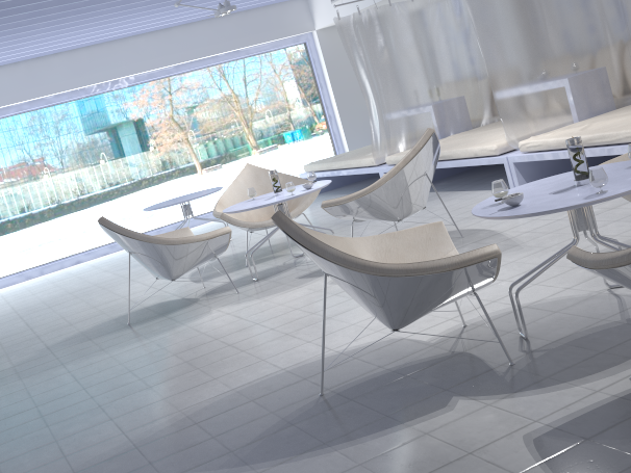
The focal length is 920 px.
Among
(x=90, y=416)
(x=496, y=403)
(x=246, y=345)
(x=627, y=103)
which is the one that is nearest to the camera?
(x=496, y=403)

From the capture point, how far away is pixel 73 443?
4.02m

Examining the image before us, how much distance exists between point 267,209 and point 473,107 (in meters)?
3.00

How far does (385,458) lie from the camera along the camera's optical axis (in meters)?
2.93

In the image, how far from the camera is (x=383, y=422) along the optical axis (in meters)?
3.24

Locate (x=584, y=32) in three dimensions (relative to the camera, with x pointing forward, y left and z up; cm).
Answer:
(751, -222, 168)

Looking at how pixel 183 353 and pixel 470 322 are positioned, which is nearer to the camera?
pixel 470 322

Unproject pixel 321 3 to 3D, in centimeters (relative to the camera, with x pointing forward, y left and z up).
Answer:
(1160, -7, 297)

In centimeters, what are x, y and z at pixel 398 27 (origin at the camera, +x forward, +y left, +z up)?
(931, -85, 214)

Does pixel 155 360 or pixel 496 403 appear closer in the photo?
pixel 496 403

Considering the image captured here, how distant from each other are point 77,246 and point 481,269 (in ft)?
33.0

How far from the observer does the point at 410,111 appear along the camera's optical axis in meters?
9.39

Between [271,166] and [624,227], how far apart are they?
353 inches

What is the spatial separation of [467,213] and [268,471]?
4181 mm

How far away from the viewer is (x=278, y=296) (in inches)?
231

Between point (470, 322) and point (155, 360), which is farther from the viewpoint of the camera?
point (155, 360)

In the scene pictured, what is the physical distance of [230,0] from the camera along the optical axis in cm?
1039

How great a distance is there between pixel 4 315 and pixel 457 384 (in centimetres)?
606

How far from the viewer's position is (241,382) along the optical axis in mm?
4221

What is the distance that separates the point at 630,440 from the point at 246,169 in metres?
5.70

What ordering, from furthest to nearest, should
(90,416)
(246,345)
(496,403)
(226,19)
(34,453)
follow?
(226,19), (246,345), (90,416), (34,453), (496,403)

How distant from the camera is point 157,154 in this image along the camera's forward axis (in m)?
13.0

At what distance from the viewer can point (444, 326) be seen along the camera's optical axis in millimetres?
4175
